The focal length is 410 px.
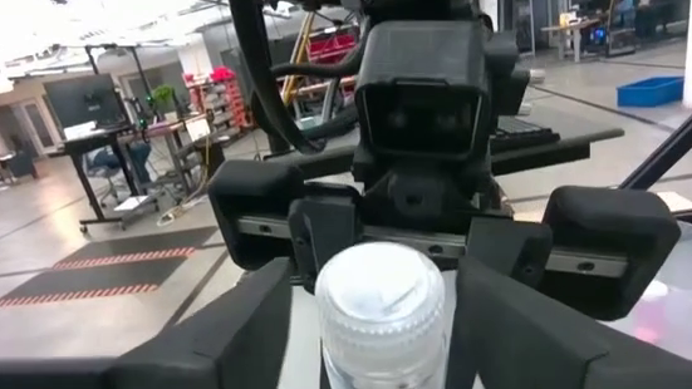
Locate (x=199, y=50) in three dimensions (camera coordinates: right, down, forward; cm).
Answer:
(-175.9, -171.6, 484.2)

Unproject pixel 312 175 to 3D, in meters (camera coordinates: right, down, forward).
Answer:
(-0.079, -0.044, 0.937)

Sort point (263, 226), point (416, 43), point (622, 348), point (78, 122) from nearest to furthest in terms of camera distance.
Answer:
point (622, 348) → point (416, 43) → point (263, 226) → point (78, 122)

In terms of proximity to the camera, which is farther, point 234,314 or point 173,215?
point 173,215

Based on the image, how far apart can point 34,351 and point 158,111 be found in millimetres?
2816

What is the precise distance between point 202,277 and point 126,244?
1274 millimetres

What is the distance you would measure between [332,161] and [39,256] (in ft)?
12.031

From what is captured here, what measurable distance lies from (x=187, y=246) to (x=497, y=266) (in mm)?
3266

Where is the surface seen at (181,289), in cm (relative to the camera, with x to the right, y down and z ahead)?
(-102.7, 59.1, 249.1)

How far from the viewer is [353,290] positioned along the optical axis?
0.106m

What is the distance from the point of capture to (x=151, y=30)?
4.695m

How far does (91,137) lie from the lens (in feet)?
11.509

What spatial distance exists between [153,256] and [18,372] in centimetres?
339.1

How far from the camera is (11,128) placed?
189.53 inches

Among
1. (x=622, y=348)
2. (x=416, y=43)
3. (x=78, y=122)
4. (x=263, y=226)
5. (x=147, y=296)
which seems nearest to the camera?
(x=622, y=348)

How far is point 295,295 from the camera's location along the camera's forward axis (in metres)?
0.638

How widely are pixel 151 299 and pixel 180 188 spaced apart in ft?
6.518

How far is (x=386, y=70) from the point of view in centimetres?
14.8

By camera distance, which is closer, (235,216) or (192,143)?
(235,216)

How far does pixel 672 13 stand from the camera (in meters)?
4.976

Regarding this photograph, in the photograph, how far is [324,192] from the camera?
17.7 cm

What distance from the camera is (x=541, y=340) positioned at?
0.225 ft

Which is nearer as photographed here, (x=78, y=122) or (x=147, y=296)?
(x=147, y=296)
